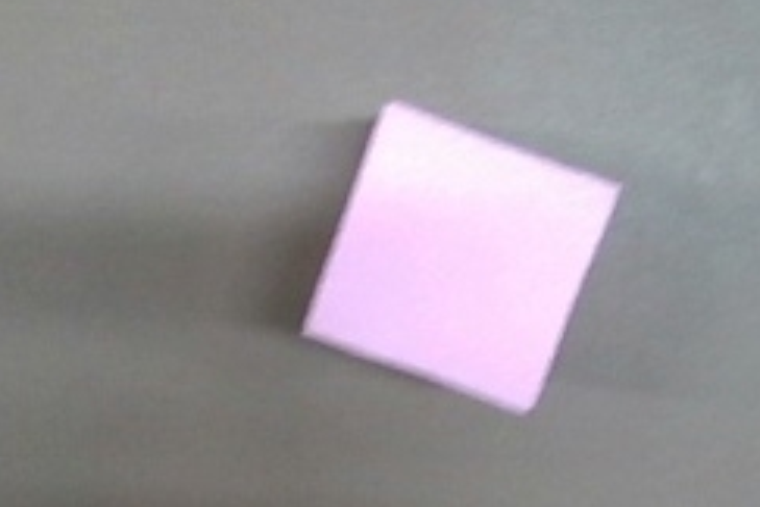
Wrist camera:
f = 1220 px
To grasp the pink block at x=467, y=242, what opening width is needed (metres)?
approx. 0.061 metres
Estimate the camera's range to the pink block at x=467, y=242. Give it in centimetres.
approx. 30.1 centimetres
